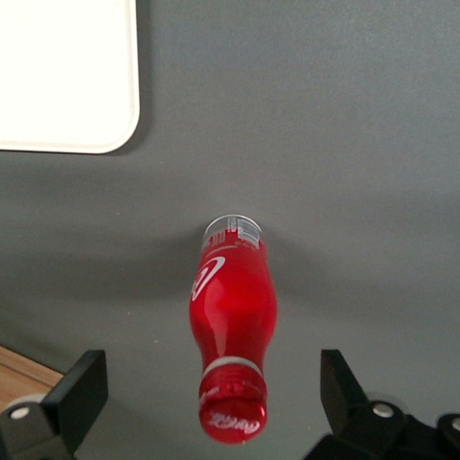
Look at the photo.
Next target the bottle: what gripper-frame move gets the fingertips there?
0.010 meters right / 0.011 meters up / 0.038 meters forward

